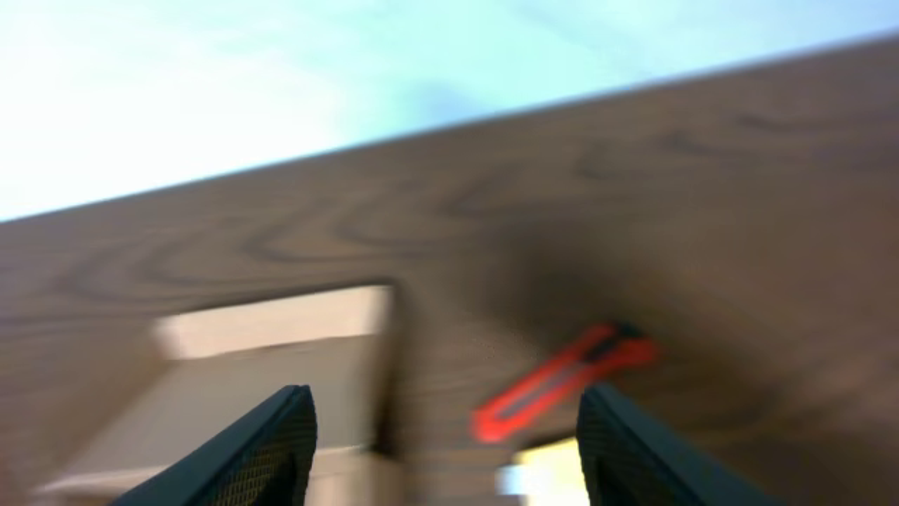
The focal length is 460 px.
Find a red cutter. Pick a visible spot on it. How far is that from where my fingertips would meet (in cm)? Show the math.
Where the fingertips would meet: pixel (444, 418), depth ~ 9.5 cm
Red cutter: pixel (610, 349), depth ~ 35.5 cm
Ahead = object depth - fingertip depth = 35.5 - 9.5 = 26.0 cm
Right of the fingertips ~ 12.9 cm
Down from the fingertips ~ 4.2 cm
Total distance = sqrt(ahead**2 + right**2 + down**2) = sqrt(26.0**2 + 12.9**2 + 4.2**2) = 29.3 cm
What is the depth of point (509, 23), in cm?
42.9
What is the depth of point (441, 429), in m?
0.346
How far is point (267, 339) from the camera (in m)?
0.386
